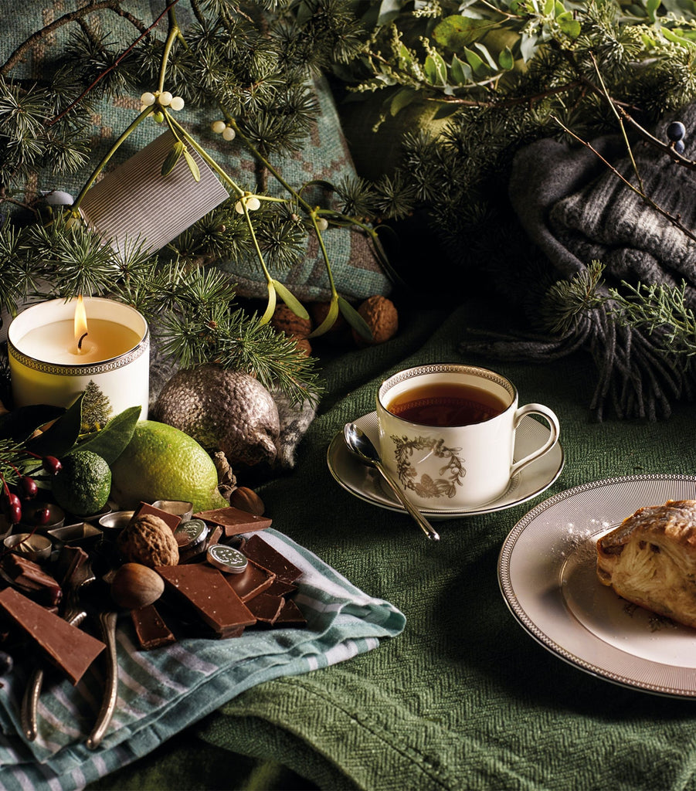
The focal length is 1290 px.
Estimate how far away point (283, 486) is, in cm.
85.5
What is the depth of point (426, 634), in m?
0.723
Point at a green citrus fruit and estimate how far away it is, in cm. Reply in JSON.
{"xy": [164, 469], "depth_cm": 76.7}
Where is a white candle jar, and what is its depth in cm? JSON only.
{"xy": [86, 364], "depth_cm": 76.7}
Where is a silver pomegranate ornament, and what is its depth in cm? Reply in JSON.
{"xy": [222, 412], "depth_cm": 83.6}
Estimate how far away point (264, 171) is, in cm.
97.3
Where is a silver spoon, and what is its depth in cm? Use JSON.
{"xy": [375, 462], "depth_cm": 80.7}
